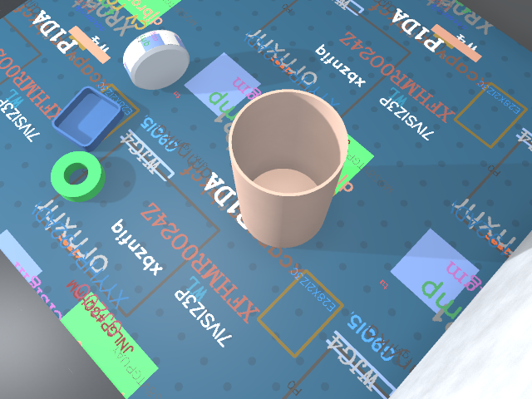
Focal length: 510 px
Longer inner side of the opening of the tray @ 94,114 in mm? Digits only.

71

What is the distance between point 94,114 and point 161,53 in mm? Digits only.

136

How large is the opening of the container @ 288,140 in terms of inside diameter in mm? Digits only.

109

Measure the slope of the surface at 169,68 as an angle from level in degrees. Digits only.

90

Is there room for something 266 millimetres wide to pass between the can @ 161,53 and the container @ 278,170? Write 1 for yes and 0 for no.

0

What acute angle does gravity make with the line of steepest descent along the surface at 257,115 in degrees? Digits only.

0

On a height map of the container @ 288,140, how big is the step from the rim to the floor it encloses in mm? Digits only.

183

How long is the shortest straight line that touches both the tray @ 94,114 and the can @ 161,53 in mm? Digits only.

35

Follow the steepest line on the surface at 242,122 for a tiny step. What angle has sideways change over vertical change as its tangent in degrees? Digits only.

0

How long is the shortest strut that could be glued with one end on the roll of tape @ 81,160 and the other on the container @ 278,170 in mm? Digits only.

184

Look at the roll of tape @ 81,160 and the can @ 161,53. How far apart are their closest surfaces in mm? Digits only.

112

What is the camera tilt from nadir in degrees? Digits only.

21

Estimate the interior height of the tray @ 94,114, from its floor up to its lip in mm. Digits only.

14

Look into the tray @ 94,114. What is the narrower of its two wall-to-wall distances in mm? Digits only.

61

